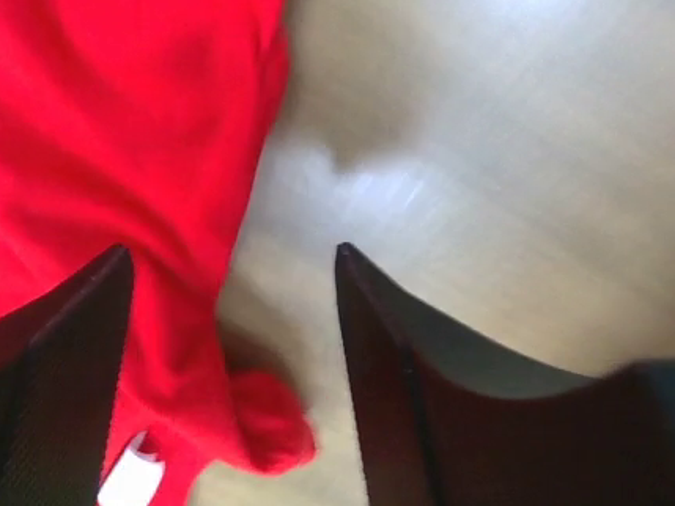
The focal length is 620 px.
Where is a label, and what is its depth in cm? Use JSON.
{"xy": [129, 483], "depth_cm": 22.1}
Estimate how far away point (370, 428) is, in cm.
10.9
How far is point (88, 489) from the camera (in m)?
0.11
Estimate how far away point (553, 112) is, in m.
0.15
